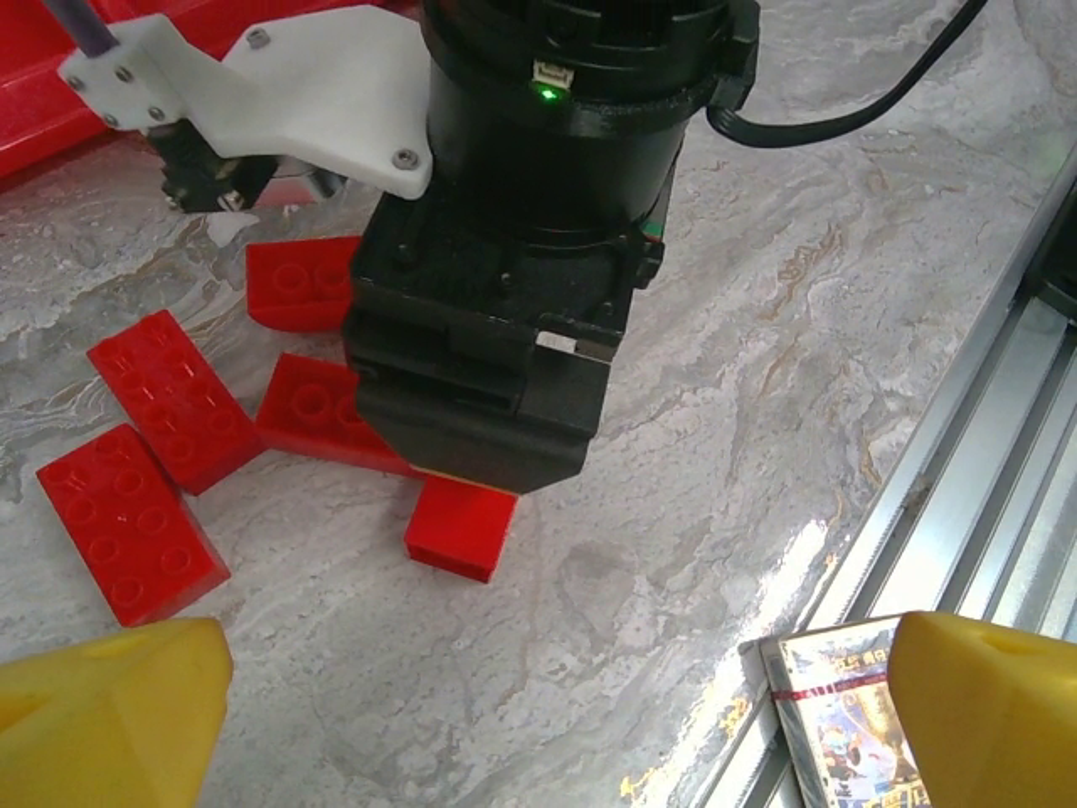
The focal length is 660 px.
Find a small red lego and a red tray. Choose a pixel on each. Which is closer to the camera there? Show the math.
Small red lego: at (147, 554), depth ≈ 21.4 cm
Red tray: at (46, 118), depth ≈ 25.9 cm
Depths: 21.4 < 25.9
Closer to the camera: small red lego
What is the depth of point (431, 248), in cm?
14.2
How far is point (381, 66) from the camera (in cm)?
14.9
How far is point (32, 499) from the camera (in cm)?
23.4
